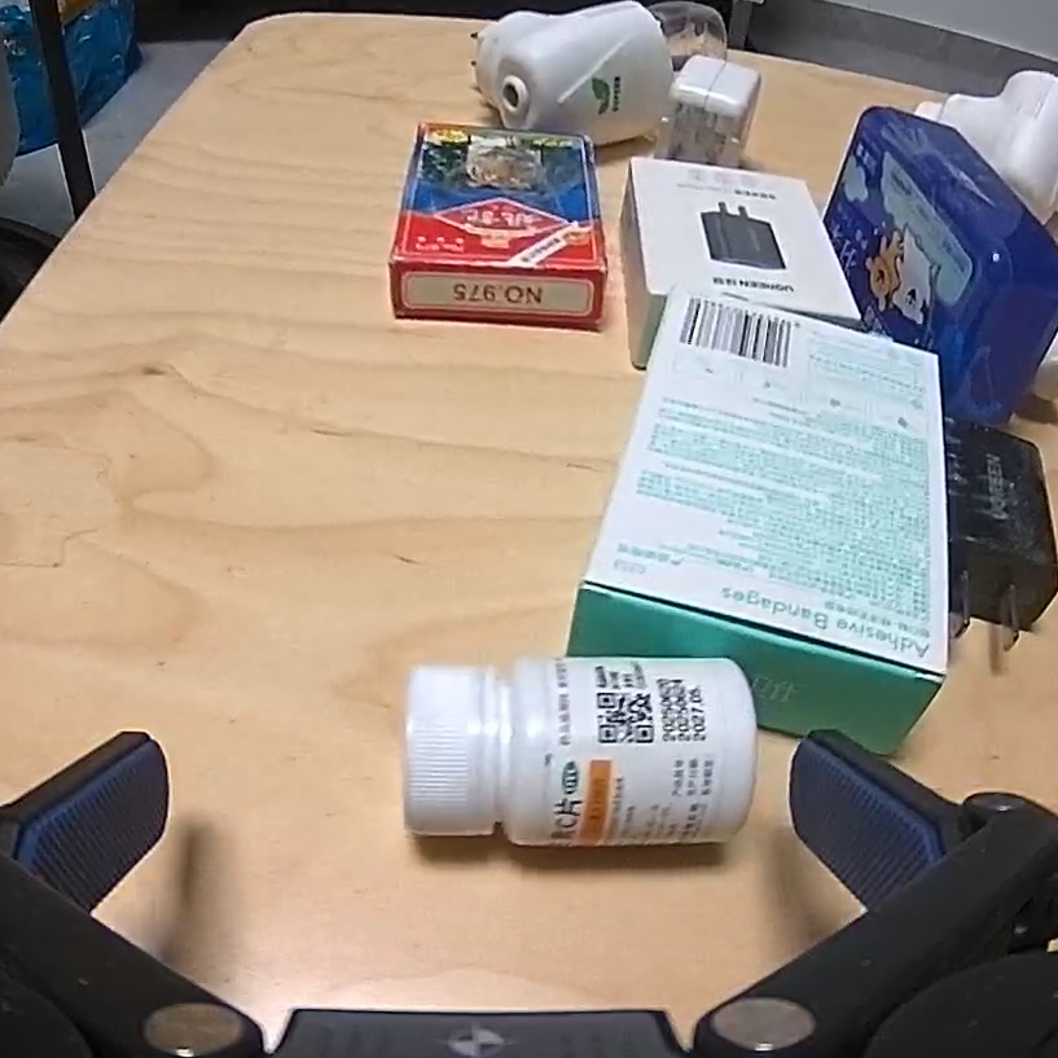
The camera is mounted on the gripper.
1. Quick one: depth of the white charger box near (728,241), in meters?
roughly 0.236 m
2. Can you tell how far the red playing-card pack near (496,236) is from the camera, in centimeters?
roughly 24.2 cm
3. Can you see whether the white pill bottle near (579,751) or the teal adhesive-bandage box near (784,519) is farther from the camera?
the teal adhesive-bandage box
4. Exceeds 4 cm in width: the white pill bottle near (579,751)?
no
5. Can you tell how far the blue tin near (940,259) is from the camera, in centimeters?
roughly 20.7 cm
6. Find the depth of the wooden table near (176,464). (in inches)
roughly 8.2 in
